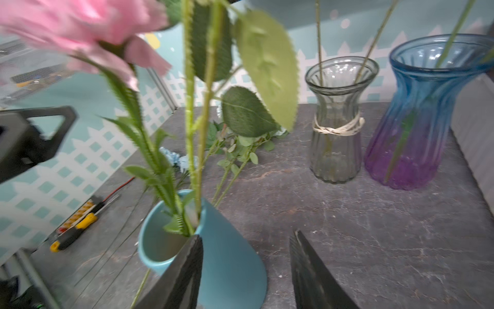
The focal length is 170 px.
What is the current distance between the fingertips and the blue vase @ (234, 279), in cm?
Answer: 13.4 cm
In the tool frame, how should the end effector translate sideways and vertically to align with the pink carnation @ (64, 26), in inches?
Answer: left: 3.2 in; up: 3.9 in
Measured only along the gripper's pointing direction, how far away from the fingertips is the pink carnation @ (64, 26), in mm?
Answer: 29 mm
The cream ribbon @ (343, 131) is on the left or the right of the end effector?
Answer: right
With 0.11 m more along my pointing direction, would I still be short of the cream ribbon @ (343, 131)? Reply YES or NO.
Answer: YES
